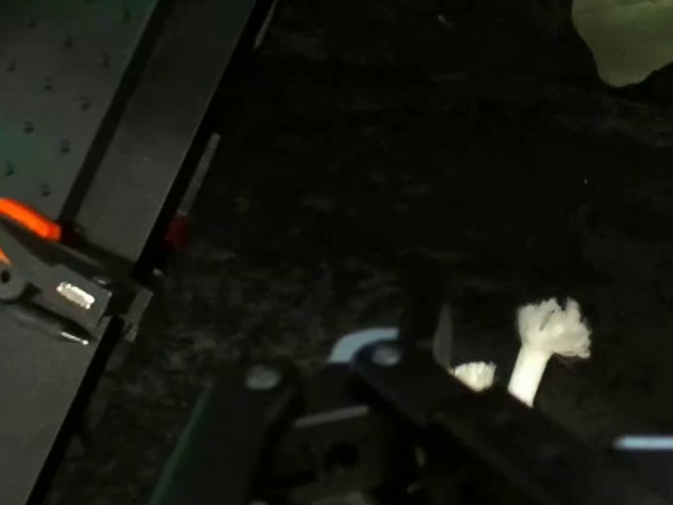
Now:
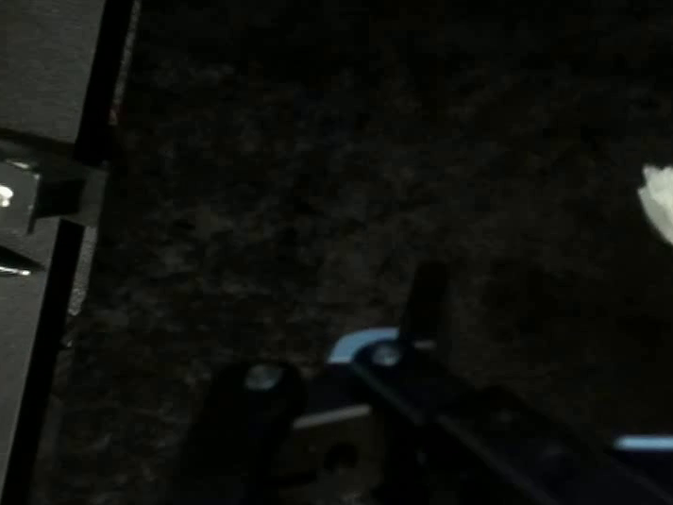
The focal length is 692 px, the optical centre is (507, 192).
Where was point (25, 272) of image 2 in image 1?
[85, 341]
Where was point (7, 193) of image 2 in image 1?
[90, 299]
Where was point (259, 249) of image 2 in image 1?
[227, 363]
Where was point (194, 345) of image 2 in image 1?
[178, 415]
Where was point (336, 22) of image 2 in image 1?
[297, 239]
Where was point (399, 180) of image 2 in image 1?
[316, 337]
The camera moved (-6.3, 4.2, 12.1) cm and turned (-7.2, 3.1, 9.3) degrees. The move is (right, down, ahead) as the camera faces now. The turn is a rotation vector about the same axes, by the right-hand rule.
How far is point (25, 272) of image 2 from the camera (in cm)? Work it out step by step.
Same point in image 1: (85, 341)
Lens distortion: small
Corrected for the turn = (85, 341) rotated by (7.2, -3.1, -9.3) degrees = (67, 325)
Parallax in y = 325 - 272 = 53 px
Pixels from centre = 325 - 192 = 133 px
Depth = (focal length * move down - pixels from centre * move ahead) / parallax = (692 * 4.2 - 133 * 12.1) / 53 = (2906.4 - 1609.3) / 53 = 1297.1 / 53 = 24.5 cm
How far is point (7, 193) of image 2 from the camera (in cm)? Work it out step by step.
Same point in image 1: (90, 299)
Lens distortion: small
Corrected for the turn = (90, 299) rotated by (7.2, -3.1, -9.3) degrees = (62, 283)
Parallax in y = 283 - 193 = 90 px
Pixels from centre = 283 - 192 = 91 px
Depth = (focal length * move down - pixels from centre * move ahead) / parallax = (692 * 4.2 - 91 * 12.1) / 90 = (2906.4 - 1101.1) / 90 = 1805.3 / 90 = 20.1 cm
